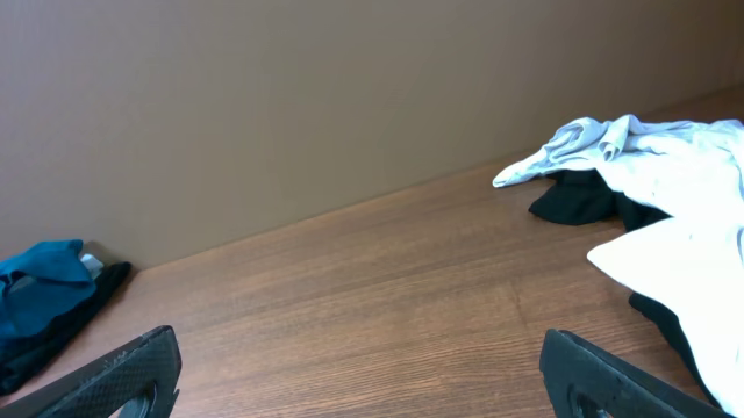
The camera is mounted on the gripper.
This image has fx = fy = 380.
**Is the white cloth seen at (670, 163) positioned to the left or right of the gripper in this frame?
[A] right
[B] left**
A

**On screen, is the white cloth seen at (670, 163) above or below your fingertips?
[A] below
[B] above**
B

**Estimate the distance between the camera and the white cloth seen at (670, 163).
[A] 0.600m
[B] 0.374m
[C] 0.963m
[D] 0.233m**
B

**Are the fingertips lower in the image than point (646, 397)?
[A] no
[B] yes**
A

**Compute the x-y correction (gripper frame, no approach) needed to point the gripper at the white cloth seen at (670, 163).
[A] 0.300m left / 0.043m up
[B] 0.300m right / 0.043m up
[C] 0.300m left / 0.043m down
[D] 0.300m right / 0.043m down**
D

